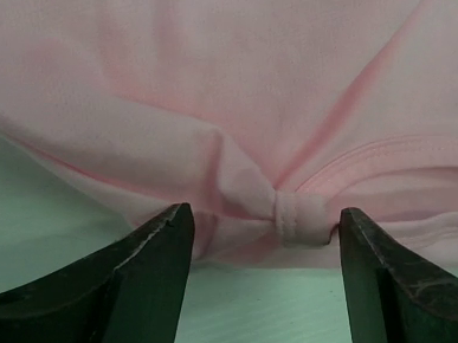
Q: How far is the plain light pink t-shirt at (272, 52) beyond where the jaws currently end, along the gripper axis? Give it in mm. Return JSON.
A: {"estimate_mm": 58}
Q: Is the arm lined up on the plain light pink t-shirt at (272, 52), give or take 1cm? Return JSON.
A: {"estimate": false}
